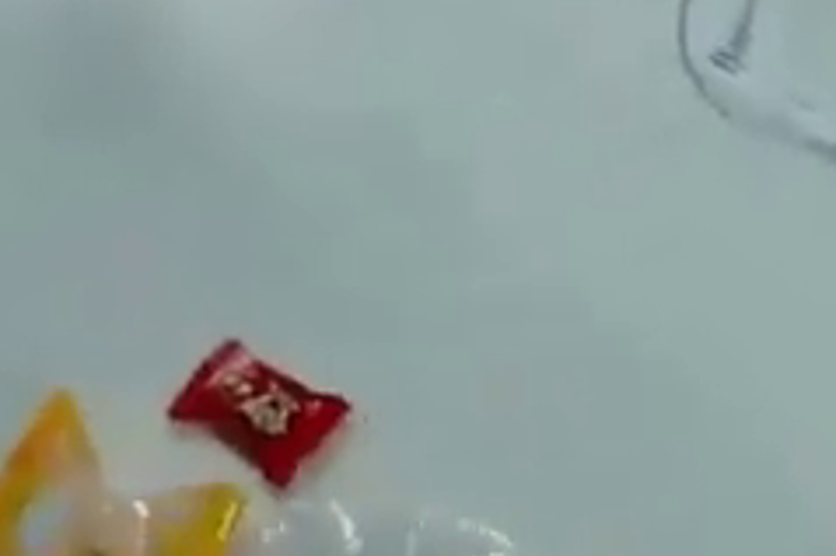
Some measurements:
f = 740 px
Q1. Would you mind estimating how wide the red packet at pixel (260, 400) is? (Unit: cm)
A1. 2.4 centimetres

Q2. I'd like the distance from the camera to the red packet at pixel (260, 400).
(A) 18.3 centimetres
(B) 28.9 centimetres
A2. A

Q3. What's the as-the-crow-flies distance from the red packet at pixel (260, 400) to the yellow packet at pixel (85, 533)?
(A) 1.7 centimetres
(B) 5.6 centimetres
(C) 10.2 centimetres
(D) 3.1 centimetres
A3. B

